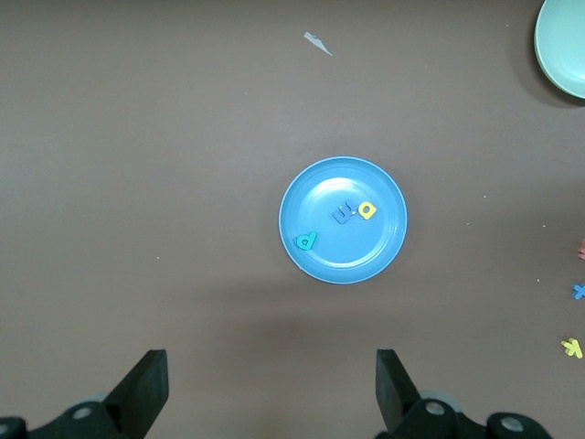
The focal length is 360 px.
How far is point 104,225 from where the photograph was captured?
1.904 feet

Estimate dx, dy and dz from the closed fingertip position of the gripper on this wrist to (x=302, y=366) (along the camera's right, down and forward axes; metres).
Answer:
(0.022, 0.175, 0.424)

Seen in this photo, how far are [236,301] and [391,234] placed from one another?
274mm

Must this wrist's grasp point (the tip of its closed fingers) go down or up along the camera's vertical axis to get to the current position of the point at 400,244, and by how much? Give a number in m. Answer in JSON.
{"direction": "up", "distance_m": 0.030}

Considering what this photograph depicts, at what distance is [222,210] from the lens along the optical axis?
57.5 centimetres

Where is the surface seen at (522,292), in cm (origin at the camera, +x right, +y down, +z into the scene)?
(37.0, 11.2, 57.3)

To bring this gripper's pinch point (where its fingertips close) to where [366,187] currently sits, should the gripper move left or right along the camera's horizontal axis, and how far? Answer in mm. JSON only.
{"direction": "right", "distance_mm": 122}

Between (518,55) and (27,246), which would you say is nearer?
(518,55)

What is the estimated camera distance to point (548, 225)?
0.565 metres

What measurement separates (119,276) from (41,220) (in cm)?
15.8

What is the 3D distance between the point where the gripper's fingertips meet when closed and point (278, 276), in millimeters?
416

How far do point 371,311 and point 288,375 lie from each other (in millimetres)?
175

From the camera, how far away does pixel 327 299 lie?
580mm

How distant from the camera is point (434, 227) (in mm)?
569

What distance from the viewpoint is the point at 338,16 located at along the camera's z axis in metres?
0.551

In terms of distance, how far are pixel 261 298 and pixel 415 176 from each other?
31.7cm

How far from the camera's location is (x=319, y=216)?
0.565 metres

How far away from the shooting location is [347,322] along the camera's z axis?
0.582 m

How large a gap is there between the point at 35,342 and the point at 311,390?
47.5 centimetres

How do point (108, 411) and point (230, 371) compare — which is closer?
point (108, 411)

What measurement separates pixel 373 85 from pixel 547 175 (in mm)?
313

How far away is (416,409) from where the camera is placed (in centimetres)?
10.6

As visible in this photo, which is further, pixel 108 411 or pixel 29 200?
pixel 29 200

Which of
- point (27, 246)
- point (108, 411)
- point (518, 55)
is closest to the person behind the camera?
point (108, 411)

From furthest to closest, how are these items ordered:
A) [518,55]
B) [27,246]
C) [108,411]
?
[27,246], [518,55], [108,411]

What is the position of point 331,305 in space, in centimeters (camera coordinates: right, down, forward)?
(5.9, 13.5, 58.1)

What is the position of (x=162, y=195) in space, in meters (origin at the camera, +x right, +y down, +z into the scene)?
(-0.217, -0.046, 0.575)
